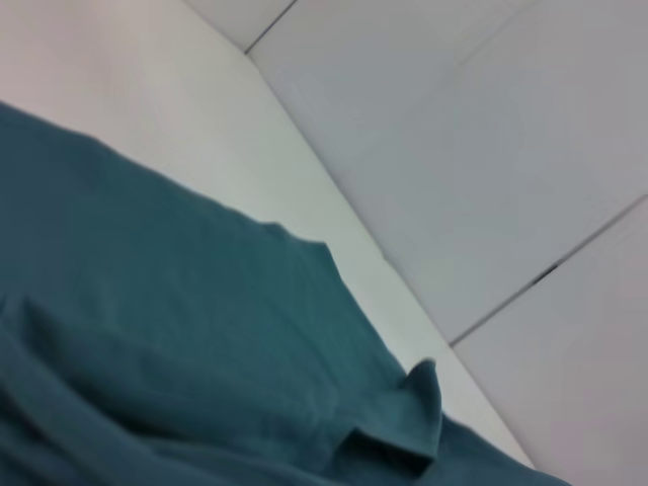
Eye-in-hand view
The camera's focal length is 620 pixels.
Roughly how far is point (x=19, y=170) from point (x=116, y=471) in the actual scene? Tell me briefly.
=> Roughly 20.2cm.
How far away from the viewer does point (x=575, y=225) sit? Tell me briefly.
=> Close to 94.6cm.
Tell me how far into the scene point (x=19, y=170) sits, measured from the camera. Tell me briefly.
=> 37.3cm or so.
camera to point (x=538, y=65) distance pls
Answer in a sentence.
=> Its depth is about 104.0cm.
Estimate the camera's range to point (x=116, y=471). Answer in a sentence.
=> That's 26.1cm.
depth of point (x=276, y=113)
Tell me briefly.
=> Roughly 119.3cm from the viewpoint.
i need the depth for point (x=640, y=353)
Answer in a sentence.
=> The camera is 86.4cm from point (x=640, y=353).
